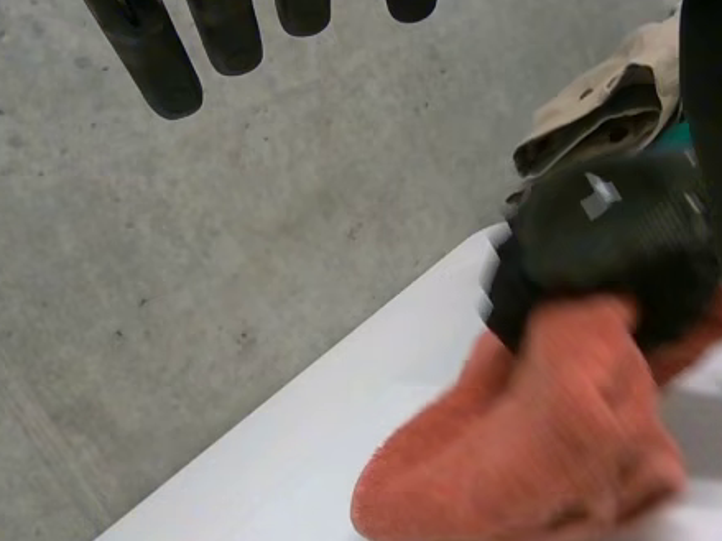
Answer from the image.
**Question:** Tell me if pixel column 249, row 352 is farther away than pixel column 17, row 466. Write 1 for yes and 0 for no.
**Answer:** 1

**Question:** Could you estimate how much farther pixel column 27, row 237 is from the camera than pixel column 481, row 504, in inches?
**Answer:** 12.8 in

**Question:** Pixel column 300, row 383 is how far from the camera, in inches?
**Answer:** 29.6 in

**Question:** Estimate depth: pixel column 329, row 209. (in inches)
**Answer:** 32.9 in

**Question:** Looking at this photo, what's the depth of pixel column 629, row 525, in inches?
**Answer:** 13.1 in

**Question:** From pixel column 27, row 237, how far is pixel column 329, row 209, in inches?
**Answer:** 13.6 in

